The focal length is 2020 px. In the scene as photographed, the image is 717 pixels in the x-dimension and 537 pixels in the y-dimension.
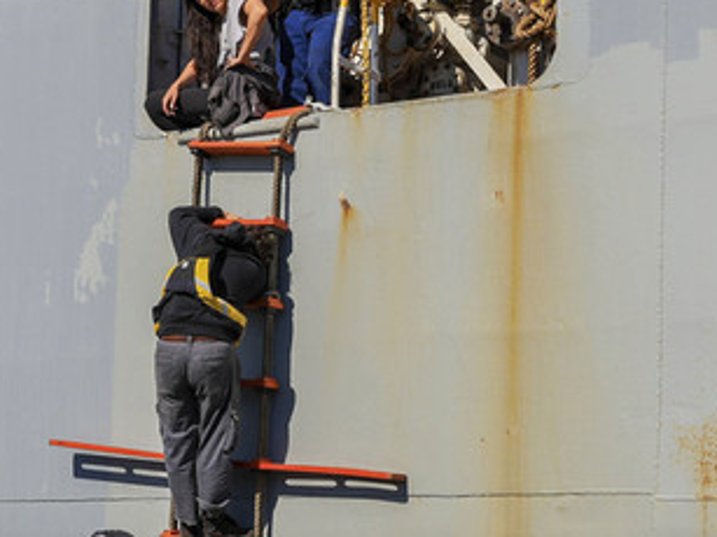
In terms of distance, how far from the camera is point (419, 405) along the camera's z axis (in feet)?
29.1

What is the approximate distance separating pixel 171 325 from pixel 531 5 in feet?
8.73

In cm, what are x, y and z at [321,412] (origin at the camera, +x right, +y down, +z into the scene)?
(-17, 65, 915)

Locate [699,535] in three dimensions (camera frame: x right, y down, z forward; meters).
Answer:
(1.37, 1.08, 8.05)

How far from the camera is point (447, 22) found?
9990 mm

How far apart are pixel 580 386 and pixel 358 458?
44.7 inches

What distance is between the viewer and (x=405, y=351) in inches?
353

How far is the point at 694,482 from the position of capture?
8113 mm

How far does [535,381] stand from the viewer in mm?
8588

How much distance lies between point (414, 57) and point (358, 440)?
2331mm

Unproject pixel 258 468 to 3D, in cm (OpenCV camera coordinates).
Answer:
(-46, 91, 913)

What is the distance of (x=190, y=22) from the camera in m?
10.2

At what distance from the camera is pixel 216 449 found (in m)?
8.97

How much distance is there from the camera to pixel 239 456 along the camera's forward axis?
915cm

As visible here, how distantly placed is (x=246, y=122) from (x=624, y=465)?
2.55 metres

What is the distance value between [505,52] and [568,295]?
213 centimetres

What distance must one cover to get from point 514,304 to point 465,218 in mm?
485

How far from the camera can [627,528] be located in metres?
8.24
